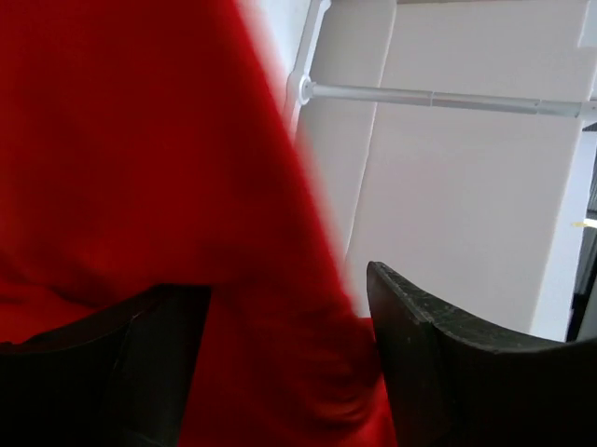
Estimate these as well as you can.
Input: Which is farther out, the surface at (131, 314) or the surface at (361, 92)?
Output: the surface at (361, 92)
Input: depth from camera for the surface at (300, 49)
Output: 673 millimetres
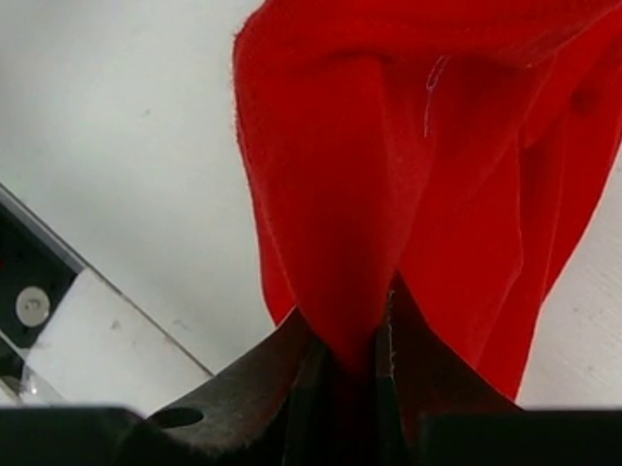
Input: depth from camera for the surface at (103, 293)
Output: 512 millimetres
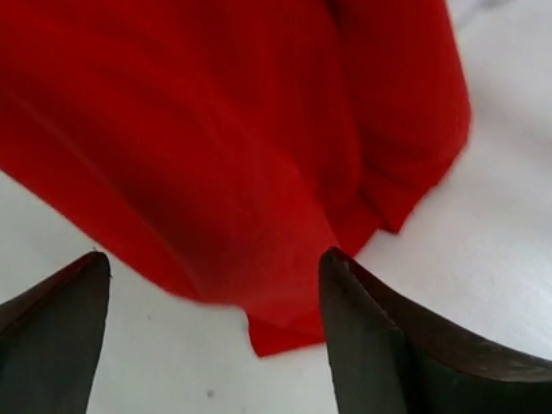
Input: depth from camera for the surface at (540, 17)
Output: 364 millimetres
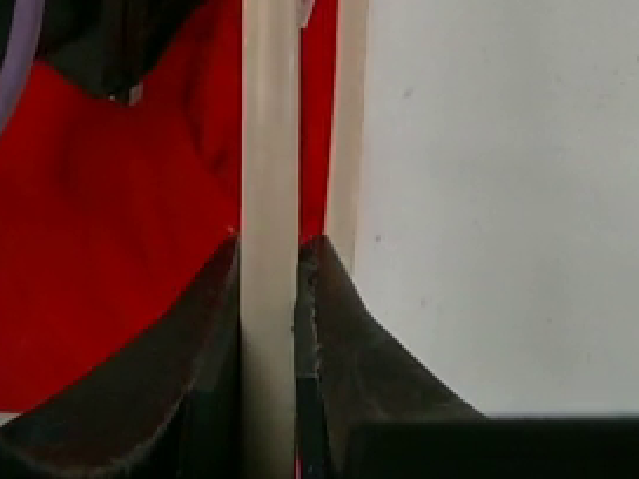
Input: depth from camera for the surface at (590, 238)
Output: 355 millimetres
